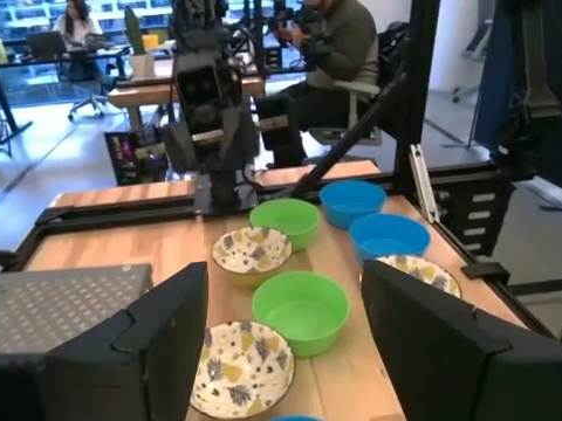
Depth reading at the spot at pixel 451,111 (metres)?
3.66 m

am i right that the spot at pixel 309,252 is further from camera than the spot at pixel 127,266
Yes

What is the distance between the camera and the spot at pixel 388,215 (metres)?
0.65 m

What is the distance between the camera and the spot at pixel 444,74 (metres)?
3.68 m

